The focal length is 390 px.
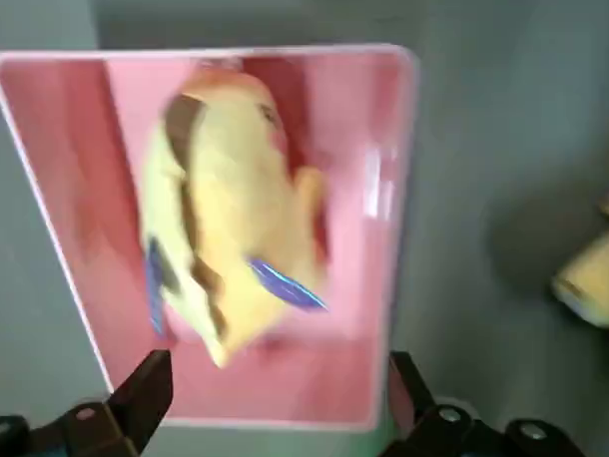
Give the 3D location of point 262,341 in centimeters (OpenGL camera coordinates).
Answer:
(-4.7, -12.5, -42.6)

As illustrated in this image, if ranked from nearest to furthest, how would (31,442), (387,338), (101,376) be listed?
1. (31,442)
2. (387,338)
3. (101,376)

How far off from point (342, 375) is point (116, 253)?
25.3 cm

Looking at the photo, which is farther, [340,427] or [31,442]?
[340,427]

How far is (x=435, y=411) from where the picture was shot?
0.099 m

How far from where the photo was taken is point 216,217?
212 mm

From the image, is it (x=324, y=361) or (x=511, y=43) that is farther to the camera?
(x=324, y=361)

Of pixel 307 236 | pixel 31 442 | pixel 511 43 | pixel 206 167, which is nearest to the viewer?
pixel 31 442

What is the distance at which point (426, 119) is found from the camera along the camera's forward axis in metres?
0.309

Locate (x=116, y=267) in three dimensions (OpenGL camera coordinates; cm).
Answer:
(-15.9, -3.3, -32.5)

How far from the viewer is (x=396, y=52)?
0.208m

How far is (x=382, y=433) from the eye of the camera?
489 mm

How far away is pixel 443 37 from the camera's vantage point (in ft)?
0.924

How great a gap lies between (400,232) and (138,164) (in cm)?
24.1

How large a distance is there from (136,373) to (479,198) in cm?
30.7

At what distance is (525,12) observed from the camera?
272 millimetres

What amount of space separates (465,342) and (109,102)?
40.9cm

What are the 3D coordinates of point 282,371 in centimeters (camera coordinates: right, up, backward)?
(-2.4, -15.3, -41.1)

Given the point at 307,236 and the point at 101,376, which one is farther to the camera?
the point at 101,376

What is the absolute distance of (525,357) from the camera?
419mm

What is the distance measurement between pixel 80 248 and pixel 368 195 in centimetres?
23.2

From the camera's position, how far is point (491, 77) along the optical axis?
0.960 ft

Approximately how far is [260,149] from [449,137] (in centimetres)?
17.7
